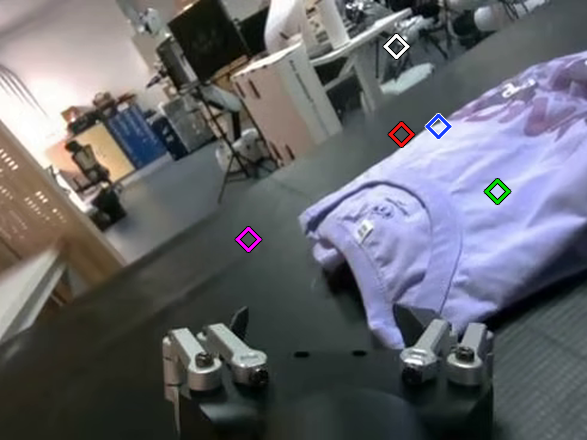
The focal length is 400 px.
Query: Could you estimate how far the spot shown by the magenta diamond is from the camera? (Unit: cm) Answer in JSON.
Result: {"answer_cm": 43.7}
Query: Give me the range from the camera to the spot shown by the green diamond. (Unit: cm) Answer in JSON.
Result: {"answer_cm": 23.5}
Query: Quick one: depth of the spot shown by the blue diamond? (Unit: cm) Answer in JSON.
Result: {"answer_cm": 31.8}
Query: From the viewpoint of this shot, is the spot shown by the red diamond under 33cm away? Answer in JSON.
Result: {"answer": false}
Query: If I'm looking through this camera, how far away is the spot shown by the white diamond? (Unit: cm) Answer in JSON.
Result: {"answer_cm": 212.3}
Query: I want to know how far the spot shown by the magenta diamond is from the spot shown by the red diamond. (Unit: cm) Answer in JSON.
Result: {"answer_cm": 22.1}
